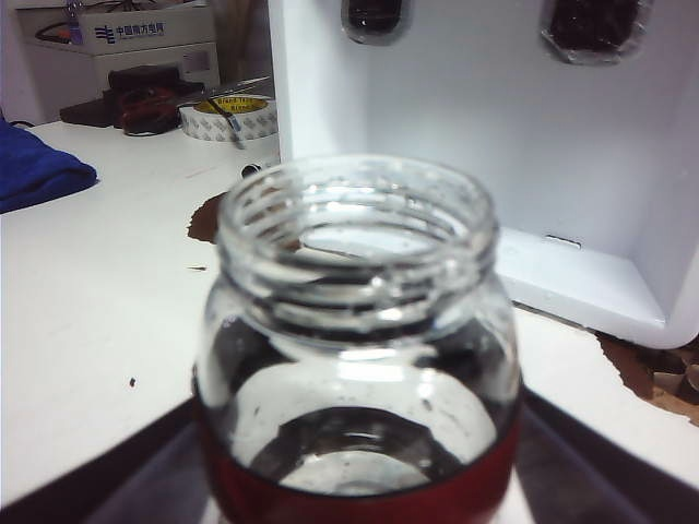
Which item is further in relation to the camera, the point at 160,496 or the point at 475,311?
the point at 475,311

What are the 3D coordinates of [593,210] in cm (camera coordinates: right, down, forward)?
(13.2, -2.8, 27.7)

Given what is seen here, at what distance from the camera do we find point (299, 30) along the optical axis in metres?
0.293

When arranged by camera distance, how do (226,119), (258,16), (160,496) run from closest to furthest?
(160,496) → (226,119) → (258,16)

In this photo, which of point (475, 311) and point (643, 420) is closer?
point (643, 420)

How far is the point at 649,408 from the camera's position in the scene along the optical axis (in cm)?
22.0

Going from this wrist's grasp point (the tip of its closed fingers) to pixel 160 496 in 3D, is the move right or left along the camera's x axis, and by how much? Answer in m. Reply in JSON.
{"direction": "left", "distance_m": 0.024}

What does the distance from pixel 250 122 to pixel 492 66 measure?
0.345 metres

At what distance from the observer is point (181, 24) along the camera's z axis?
6.195 feet

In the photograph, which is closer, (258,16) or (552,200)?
(552,200)

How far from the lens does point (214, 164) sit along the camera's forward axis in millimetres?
486

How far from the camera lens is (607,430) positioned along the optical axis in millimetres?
210

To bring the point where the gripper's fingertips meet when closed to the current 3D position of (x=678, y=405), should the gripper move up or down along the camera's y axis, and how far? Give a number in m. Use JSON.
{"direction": "down", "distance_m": 0.027}

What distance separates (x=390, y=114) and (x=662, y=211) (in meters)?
0.166

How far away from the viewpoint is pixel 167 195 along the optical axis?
0.416 m

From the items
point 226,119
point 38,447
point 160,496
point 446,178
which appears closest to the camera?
point 160,496

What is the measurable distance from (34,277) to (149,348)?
11.3 cm

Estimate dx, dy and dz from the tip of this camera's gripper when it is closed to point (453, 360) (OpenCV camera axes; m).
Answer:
(0.056, 0.011, 0.144)

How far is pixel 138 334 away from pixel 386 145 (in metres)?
0.194

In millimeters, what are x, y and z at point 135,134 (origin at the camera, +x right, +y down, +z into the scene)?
(-251, -144, 571)

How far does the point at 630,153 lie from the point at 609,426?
0.441 feet

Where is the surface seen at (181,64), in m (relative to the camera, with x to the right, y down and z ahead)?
(-0.678, -0.766, 1.948)

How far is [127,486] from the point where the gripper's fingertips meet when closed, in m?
0.033

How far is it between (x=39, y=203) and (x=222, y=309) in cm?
23.4

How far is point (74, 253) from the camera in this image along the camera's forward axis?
33.1 cm

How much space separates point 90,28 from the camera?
1.551 m

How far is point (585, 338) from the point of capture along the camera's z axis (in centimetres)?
25.8
